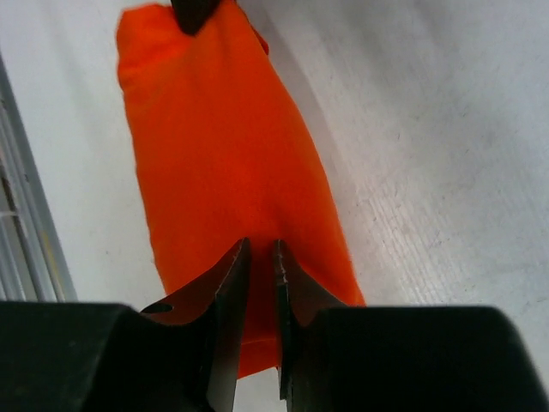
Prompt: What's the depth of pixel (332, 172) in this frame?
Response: ~0.214m

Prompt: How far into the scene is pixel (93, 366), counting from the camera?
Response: ~0.031m

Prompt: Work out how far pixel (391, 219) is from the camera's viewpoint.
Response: ~0.205m

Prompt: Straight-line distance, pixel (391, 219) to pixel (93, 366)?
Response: ~0.196m

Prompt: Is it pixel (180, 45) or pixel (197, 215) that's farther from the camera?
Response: pixel (180, 45)

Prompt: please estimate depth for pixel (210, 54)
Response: ~0.183m

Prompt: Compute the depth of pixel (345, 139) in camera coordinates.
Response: ~0.213m

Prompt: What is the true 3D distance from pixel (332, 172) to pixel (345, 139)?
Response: ~0.022m

